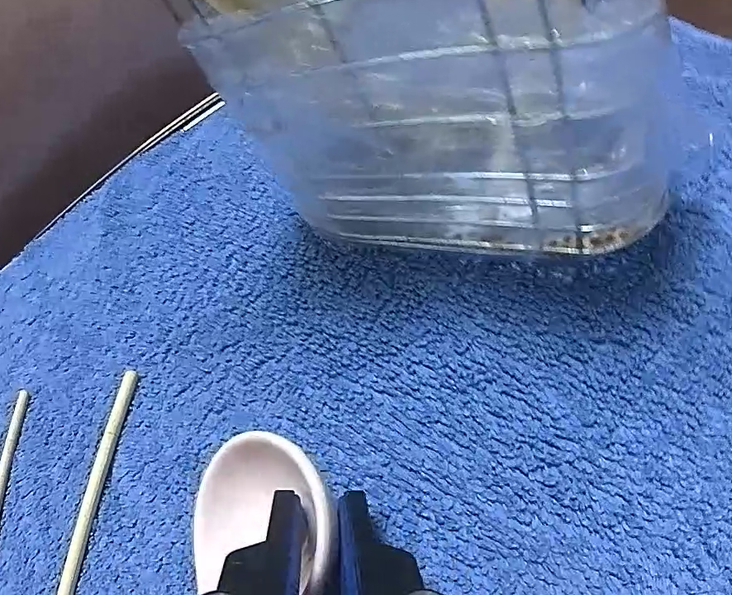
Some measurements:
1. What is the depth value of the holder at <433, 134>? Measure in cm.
Approx. 13 centimeters.
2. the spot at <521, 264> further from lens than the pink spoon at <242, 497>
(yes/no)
Yes.
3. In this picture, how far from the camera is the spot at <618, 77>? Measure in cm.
Approx. 10 centimeters.
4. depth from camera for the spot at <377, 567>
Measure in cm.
Approx. 8 centimeters.
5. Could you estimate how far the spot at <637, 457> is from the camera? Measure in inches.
Approx. 4 inches.
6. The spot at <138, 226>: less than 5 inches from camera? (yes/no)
No.
